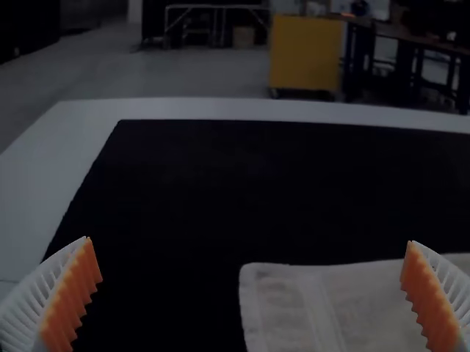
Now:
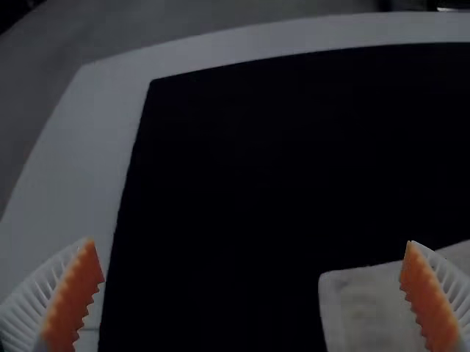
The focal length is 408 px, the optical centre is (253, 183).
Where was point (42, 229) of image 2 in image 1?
out of view
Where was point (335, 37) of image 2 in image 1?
[289, 111]
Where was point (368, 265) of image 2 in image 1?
[288, 265]
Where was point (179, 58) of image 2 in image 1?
[146, 109]
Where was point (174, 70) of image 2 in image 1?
[140, 117]
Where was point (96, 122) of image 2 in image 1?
[64, 142]
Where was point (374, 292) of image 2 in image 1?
[292, 284]
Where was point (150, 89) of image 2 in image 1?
[117, 126]
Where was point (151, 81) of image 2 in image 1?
[119, 120]
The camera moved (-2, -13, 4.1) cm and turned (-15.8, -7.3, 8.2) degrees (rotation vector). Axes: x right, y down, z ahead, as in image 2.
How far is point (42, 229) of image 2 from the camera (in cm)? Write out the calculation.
Match in image 1: out of view, so can't triangulate
Depth by eye ≈ 52.7 cm
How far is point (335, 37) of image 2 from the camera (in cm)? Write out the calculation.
Match in image 1: (289, 111)
Lens distortion: too large to triangulate
Depth by eye ≈ 85.7 cm
